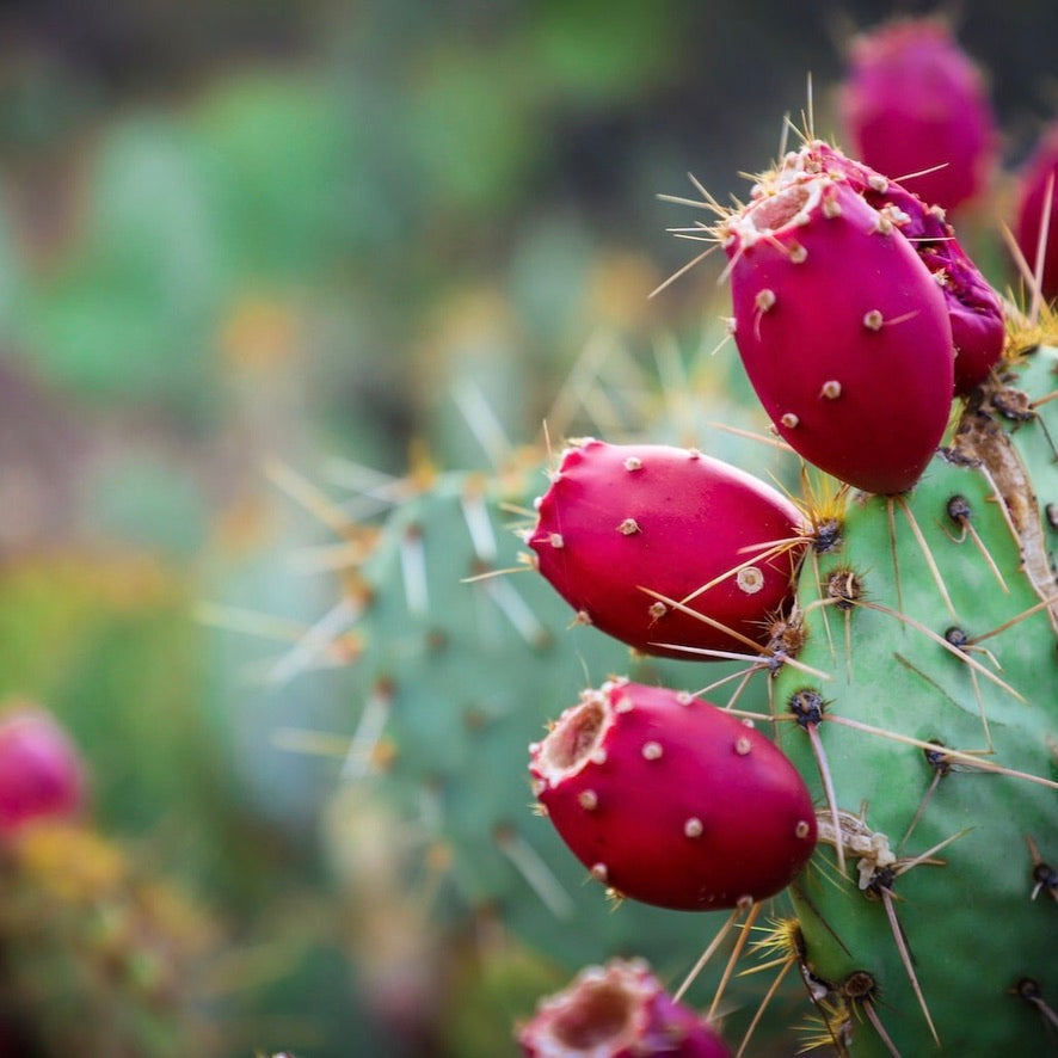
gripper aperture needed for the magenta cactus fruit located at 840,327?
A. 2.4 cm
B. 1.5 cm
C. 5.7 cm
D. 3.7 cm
D
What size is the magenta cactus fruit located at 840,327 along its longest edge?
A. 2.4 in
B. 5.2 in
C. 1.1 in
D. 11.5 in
A
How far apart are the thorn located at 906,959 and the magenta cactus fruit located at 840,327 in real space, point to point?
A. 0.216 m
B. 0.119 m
B
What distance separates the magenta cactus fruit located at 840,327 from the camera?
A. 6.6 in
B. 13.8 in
B
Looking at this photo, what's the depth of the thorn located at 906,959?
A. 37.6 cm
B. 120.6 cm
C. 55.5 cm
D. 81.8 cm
A
